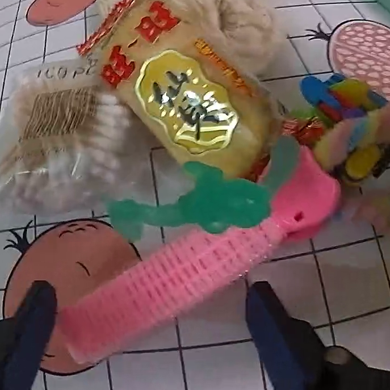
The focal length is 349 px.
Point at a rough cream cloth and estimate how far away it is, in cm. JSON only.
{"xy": [227, 3], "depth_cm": 15.9}
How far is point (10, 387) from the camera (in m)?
0.070
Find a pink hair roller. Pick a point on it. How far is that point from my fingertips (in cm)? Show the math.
Where the fingertips would meet: at (147, 288), depth ~ 13.1 cm
Pink hair roller: at (167, 278), depth ~ 10.7 cm
Forward = object depth - fingertip depth = 10.7 - 13.1 = -2.4 cm
Right of the fingertips ~ 0.6 cm
Down from the fingertips ~ -0.9 cm
Total distance = sqrt(forward**2 + right**2 + down**2) = sqrt((-2.4)**2 + 0.6**2 + (-0.9)**2) = 2.6 cm
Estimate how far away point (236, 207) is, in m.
0.092
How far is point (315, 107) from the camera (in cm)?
11.2
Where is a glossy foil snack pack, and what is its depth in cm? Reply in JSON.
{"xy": [188, 94], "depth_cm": 11.8}
